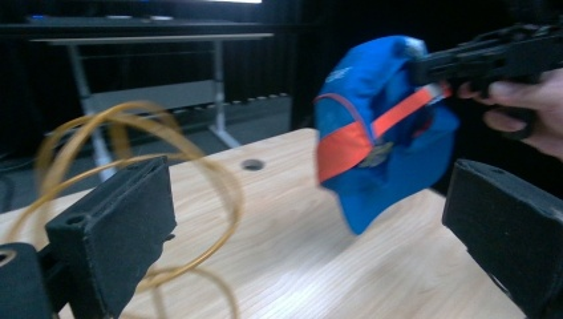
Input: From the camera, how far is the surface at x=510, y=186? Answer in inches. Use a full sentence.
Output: The surface at x=510, y=186 appears at a camera distance of 2.9 inches.
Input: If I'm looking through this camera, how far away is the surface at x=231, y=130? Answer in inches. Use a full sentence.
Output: The surface at x=231, y=130 sits 84.1 inches from the camera.
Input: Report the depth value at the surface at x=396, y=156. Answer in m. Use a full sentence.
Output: Along the camera's viewing axis, the surface at x=396, y=156 is 0.323 metres out.
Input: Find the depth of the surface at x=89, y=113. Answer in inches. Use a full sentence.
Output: The depth of the surface at x=89, y=113 is 59.4 inches.
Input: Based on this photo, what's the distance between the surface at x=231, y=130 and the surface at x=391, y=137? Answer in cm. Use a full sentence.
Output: The straight-line distance between the surface at x=231, y=130 and the surface at x=391, y=137 is 189.6 centimetres.
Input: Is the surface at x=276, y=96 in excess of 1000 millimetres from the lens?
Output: yep
